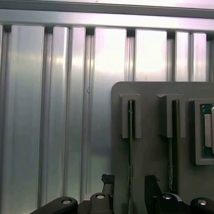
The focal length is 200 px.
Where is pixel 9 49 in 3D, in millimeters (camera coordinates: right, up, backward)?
(-94, 55, -194)

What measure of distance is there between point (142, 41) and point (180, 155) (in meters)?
0.114

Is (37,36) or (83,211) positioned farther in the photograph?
(37,36)

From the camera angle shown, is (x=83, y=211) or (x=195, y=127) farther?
(x=195, y=127)

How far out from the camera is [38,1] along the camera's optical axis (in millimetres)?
194

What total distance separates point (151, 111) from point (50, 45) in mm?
117

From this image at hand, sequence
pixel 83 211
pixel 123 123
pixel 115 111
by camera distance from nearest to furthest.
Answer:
1. pixel 83 211
2. pixel 123 123
3. pixel 115 111

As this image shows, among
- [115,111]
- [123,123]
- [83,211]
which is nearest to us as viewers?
[83,211]

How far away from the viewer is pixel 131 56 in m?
0.190

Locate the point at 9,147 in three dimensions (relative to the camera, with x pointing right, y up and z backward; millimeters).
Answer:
(-92, -38, -189)

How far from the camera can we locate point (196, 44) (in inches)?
7.39

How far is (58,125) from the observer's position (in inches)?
7.44

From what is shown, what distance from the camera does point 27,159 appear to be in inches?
7.38

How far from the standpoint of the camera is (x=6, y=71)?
0.630ft

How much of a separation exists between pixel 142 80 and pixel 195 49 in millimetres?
63

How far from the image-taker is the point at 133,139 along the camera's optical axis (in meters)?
0.177

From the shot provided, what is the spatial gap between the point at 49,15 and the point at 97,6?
4.8cm

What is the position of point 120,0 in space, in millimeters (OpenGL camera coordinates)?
(13, 105, -191)

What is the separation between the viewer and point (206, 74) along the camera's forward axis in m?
0.186

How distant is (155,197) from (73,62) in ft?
0.461

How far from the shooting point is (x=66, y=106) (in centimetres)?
19.0

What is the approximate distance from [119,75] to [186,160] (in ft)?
0.329

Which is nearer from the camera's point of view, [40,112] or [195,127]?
[195,127]
